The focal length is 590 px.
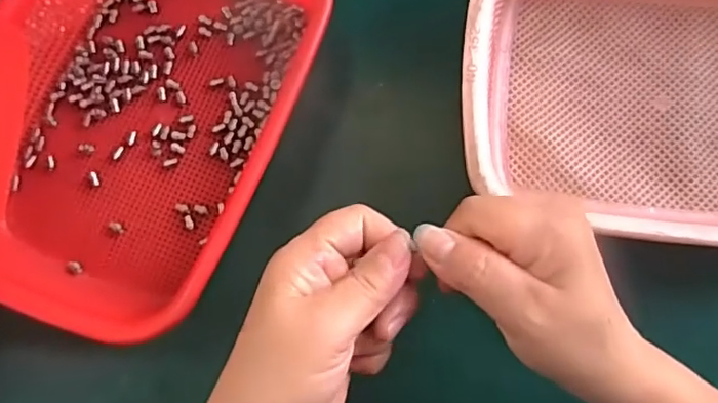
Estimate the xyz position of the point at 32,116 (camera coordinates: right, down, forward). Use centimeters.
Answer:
(-24.3, -6.5, 45.6)

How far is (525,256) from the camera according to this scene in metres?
0.259

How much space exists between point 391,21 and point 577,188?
0.625 feet

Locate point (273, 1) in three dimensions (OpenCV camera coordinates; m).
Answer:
(-0.066, -0.156, 0.459)

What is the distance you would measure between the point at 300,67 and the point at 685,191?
0.934ft

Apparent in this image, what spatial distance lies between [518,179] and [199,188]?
23.2 cm

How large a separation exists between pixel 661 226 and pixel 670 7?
0.202m

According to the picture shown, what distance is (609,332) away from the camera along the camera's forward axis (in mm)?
254

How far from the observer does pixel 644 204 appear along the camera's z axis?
0.410m

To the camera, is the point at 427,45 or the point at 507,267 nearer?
the point at 507,267

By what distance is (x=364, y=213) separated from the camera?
289mm

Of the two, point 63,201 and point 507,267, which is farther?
point 63,201

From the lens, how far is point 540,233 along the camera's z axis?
25.7cm

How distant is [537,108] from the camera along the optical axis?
0.431m

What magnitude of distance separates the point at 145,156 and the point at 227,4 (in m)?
0.133

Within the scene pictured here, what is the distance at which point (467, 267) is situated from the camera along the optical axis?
0.260 m

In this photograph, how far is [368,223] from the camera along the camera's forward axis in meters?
0.288

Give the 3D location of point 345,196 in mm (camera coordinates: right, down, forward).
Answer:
(-10, -5, 457)

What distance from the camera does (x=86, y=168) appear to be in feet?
1.483

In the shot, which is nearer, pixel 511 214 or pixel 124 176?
pixel 511 214

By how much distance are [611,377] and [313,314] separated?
134 mm
